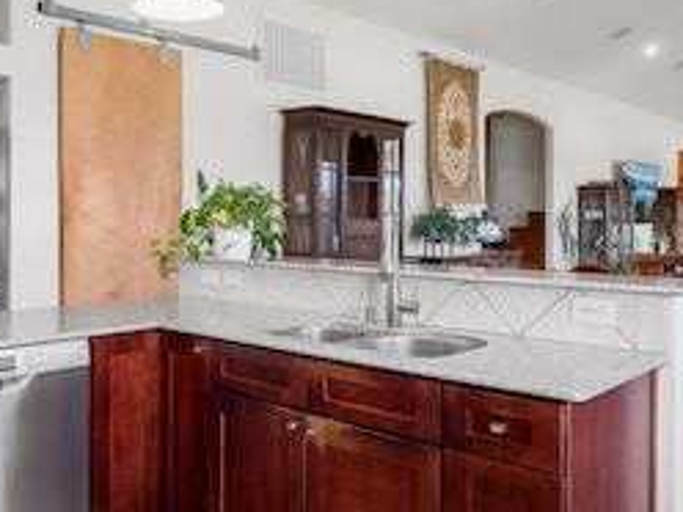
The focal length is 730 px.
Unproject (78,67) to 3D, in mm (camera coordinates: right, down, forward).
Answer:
(-1581, -1131, 4148)

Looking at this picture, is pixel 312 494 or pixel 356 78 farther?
pixel 356 78

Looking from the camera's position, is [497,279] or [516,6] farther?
[516,6]

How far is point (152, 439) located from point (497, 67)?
637 centimetres

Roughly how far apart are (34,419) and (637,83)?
9.45 metres

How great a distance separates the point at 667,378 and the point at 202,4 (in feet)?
6.36

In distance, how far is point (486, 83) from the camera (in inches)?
308

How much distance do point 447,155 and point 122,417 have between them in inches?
206

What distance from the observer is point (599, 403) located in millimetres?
1848

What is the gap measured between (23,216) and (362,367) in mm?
2718

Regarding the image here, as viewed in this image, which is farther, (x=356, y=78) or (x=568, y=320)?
(x=356, y=78)

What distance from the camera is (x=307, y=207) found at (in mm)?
5590

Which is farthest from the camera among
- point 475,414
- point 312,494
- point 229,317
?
point 229,317

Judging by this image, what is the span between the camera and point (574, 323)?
7.65 ft

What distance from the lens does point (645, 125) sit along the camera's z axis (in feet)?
36.8

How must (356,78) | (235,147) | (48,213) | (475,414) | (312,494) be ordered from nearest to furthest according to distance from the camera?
(475,414)
(312,494)
(48,213)
(235,147)
(356,78)

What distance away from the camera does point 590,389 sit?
174 cm

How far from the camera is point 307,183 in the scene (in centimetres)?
554

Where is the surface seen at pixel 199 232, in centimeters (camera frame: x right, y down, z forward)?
(-67, -12, 331)

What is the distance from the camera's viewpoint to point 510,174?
9.87 m

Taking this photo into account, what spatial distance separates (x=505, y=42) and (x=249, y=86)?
3.24 m

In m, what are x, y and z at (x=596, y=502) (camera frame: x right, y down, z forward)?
(0.59, 0.58, 1.85)

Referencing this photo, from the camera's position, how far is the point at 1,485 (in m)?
2.24
